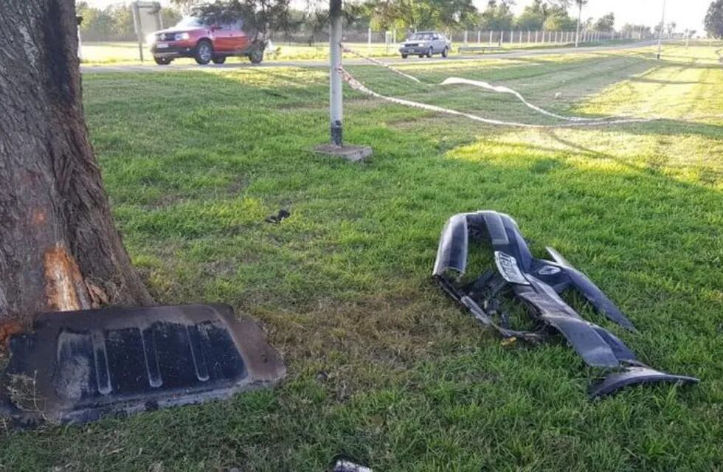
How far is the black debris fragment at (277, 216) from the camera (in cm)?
516.0
